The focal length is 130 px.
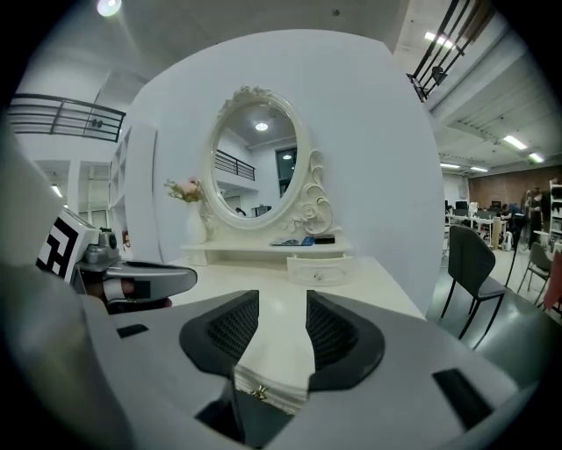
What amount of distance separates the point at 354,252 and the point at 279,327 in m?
0.417

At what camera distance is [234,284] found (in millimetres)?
369

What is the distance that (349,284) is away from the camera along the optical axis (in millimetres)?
309

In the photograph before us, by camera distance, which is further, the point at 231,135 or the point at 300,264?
the point at 231,135

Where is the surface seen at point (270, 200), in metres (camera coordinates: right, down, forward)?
(-0.051, -0.104, 0.559)

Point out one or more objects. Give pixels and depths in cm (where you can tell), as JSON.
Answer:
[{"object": "oval mirror", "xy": [259, 154]}, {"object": "small gold knob", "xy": [261, 395]}, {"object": "small drawer", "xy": [318, 272], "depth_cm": 31.5}, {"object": "dark chair", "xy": [470, 264]}, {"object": "cream dressing table", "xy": [373, 280], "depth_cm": 30.1}]

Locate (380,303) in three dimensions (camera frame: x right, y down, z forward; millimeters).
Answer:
(202, 161, 212)

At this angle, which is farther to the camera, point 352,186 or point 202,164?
point 202,164

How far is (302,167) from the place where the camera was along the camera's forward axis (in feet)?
1.495

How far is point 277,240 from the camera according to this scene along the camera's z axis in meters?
0.483

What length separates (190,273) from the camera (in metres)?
0.136

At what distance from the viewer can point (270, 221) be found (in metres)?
0.519

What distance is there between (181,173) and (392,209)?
1154 millimetres

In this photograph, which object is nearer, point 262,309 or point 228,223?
point 262,309

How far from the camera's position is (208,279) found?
0.405 metres

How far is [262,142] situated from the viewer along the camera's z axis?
1.795 ft

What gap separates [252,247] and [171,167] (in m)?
0.895

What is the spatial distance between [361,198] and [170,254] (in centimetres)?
128.5
